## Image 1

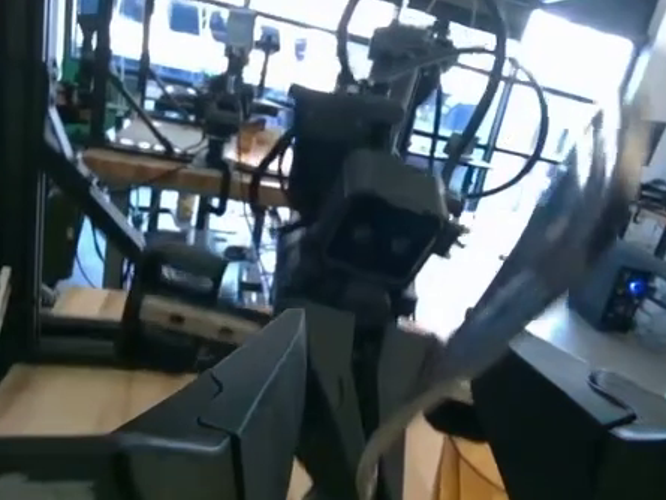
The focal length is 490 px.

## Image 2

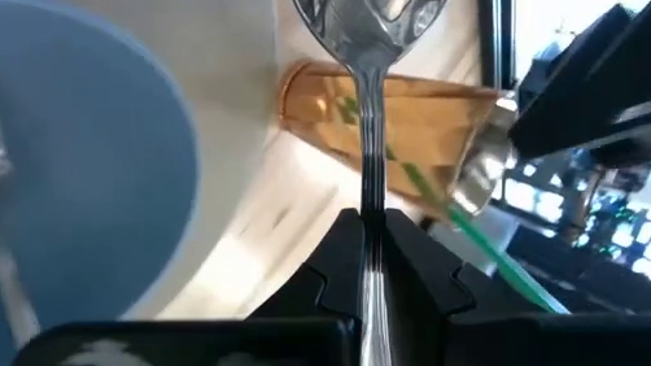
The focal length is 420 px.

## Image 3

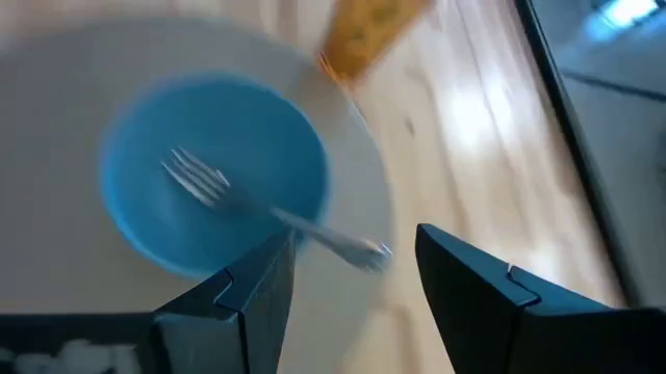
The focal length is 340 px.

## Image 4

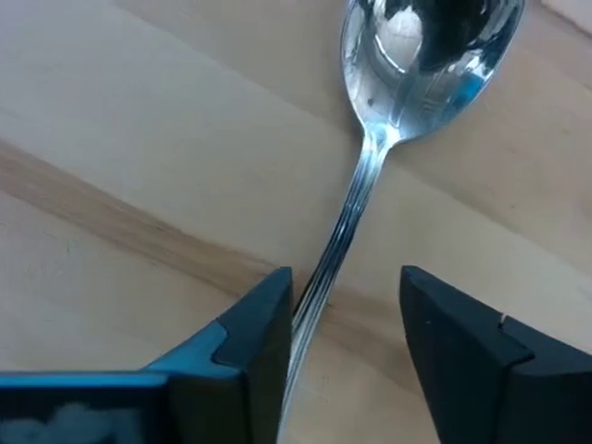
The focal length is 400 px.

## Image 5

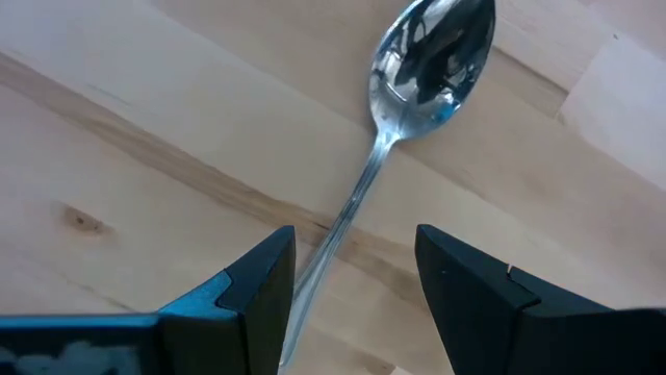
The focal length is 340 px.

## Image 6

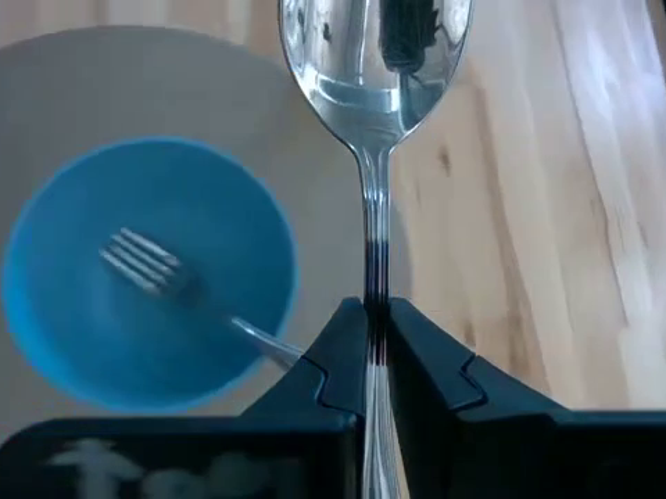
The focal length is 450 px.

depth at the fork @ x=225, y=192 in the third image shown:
28 cm
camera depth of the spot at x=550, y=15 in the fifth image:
14 cm
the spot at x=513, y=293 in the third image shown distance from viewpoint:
6 cm
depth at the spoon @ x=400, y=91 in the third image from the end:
10 cm
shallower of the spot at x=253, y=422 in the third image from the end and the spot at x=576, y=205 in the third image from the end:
the spot at x=253, y=422 in the third image from the end
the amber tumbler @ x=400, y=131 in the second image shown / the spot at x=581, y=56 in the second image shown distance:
12 cm
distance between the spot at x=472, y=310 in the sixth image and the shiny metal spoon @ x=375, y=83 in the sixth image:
29 cm
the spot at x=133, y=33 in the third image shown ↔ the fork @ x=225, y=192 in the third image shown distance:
18 cm
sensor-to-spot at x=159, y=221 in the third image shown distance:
25 cm
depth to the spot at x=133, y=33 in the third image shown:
31 cm
